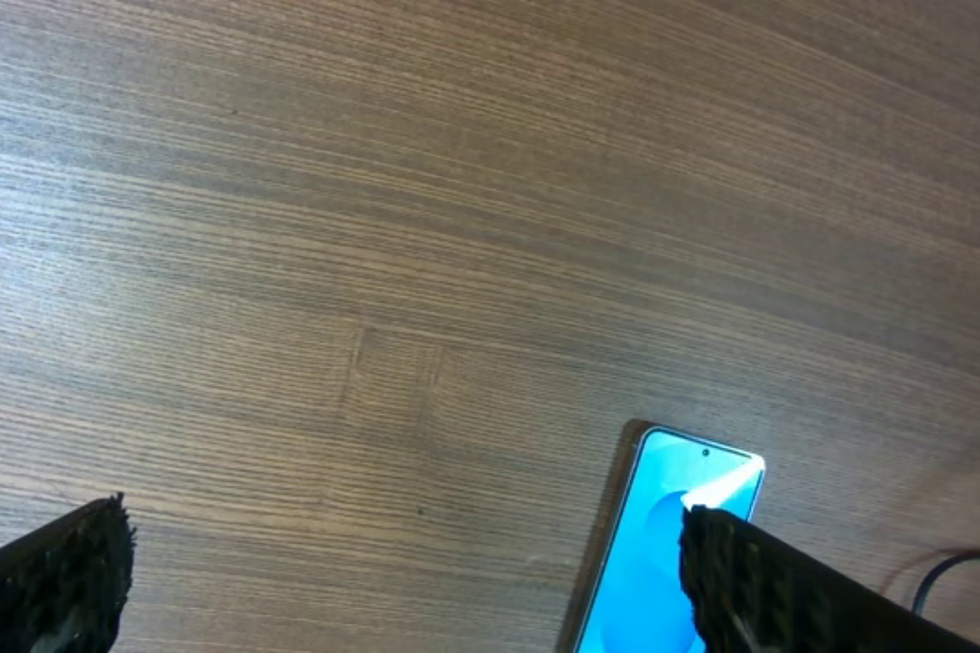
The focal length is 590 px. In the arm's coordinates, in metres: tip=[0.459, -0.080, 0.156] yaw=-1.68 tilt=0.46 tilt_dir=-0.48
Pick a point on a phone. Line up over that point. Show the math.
Phone: pixel (688, 472)
Going straight down, the gripper lands at: (346, 394)
Offset right in the image ≈ 0.166 m
Offset up in the image ≈ -0.040 m
Image right, in the arm's axes = (cos(yaw), sin(yaw)) = (cos(-1.68), sin(-1.68)) = (-0.109, -0.994)
Image up, in the arm's axes = (-sin(yaw), cos(yaw)) = (0.994, -0.109)
Move = offset right × image right + offset up × image up = 0.166 × (-0.109, -0.994) + (-0.040) × (0.994, -0.109) = (-0.058, -0.161) m
Goal = tip + move = (0.459, -0.080) + (-0.058, -0.161) = (0.401, -0.241) m
Length of the move = √((-0.058)² + (-0.161)²) = 0.171 m
Already lined up (within 0.02 m)? 0.171 ≥ 0.02, so no
